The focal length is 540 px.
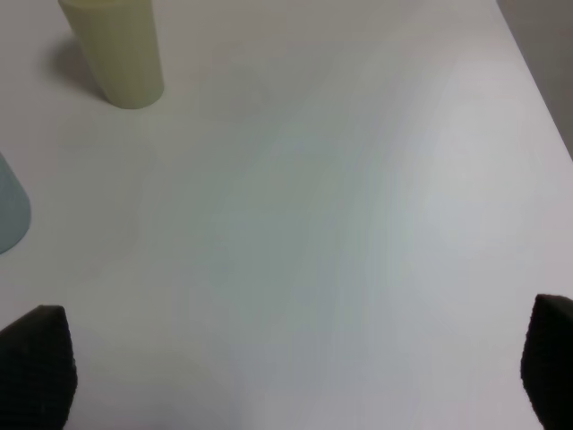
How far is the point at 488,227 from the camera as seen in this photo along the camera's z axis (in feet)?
1.430

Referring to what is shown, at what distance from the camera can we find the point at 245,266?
39.9cm

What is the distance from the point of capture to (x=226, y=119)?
492mm

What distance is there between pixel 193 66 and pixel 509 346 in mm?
372

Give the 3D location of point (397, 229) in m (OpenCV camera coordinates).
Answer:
(0.085, 0.011, 0.429)

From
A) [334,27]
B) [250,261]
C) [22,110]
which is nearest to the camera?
[250,261]

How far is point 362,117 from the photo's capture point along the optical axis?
0.505m

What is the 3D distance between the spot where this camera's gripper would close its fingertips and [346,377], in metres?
0.247

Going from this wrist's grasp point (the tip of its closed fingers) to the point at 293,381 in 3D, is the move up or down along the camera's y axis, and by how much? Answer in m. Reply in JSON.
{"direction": "down", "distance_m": 0.076}

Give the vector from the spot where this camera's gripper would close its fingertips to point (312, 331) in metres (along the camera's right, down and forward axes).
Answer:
(0.014, 0.049, 0.251)

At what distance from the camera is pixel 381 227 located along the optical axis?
0.428 metres

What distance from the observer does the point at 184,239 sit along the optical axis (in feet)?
1.345

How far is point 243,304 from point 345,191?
5.23 inches

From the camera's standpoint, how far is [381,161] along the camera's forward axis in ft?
1.551

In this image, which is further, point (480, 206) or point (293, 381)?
point (480, 206)

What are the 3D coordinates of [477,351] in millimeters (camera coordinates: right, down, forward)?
(127, 92, 371)

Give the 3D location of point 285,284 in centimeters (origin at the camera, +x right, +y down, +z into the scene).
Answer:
(-0.2, 4.9, 39.2)

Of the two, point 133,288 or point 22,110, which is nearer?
point 133,288

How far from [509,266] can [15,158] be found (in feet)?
1.309

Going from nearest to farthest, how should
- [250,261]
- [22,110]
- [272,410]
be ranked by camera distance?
[272,410] < [250,261] < [22,110]

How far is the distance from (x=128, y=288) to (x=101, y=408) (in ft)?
0.273

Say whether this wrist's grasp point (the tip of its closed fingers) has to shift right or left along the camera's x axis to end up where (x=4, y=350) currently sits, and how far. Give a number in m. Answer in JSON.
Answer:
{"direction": "left", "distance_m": 0.051}

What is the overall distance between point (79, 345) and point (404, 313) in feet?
0.717

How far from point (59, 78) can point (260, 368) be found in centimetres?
33.6

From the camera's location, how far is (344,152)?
476 millimetres

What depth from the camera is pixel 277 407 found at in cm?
33.9

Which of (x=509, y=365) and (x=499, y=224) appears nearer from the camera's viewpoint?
(x=509, y=365)
